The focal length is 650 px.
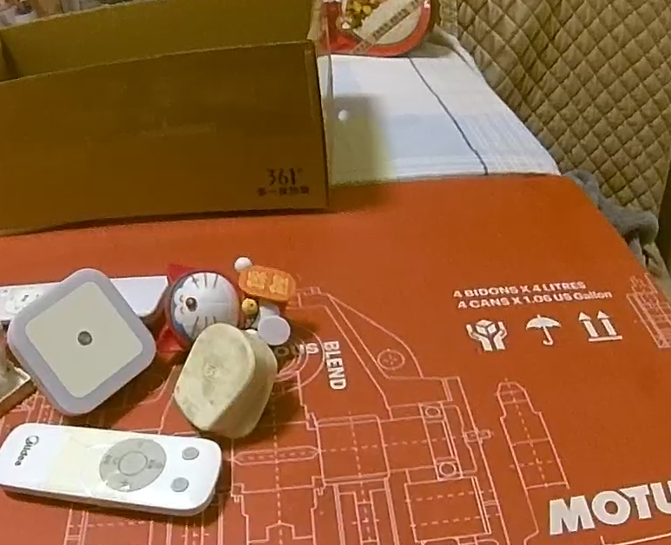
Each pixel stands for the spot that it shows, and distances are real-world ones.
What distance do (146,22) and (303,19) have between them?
0.492 feet

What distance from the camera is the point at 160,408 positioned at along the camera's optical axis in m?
0.32

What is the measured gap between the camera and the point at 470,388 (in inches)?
13.07

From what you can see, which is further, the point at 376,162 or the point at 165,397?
the point at 376,162

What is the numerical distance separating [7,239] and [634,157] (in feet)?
2.90

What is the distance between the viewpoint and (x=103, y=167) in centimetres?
45.1

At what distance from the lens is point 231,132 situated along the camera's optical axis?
0.44m

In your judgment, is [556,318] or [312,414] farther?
[556,318]

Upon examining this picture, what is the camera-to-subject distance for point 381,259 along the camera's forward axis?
1.405ft

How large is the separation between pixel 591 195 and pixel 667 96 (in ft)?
0.78

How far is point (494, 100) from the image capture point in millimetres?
654

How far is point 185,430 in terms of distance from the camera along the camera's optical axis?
1.021 ft

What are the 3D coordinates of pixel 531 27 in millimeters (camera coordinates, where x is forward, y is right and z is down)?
(825, 278, -344)

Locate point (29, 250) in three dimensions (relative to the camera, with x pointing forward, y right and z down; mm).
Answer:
(463, -234, -24)

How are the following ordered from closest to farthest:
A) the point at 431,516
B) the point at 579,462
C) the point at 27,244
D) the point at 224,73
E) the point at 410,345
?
the point at 431,516
the point at 579,462
the point at 410,345
the point at 224,73
the point at 27,244

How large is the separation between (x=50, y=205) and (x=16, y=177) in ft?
0.12

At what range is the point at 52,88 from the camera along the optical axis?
1.342ft

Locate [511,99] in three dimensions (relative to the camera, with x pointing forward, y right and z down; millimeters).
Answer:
(875, 252, -250)

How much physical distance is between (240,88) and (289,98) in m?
0.03

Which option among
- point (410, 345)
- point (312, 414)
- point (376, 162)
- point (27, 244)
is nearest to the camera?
point (312, 414)

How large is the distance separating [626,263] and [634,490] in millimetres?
193

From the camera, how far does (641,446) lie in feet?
0.97

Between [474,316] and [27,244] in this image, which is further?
[27,244]
